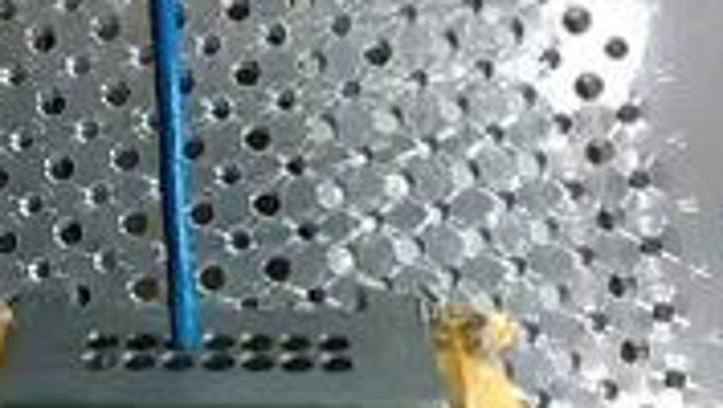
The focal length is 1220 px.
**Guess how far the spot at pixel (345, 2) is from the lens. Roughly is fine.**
38 cm

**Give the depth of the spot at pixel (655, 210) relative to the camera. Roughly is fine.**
38 cm

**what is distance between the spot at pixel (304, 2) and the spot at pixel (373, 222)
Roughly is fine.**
7 cm

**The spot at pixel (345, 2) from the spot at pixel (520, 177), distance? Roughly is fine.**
7 cm

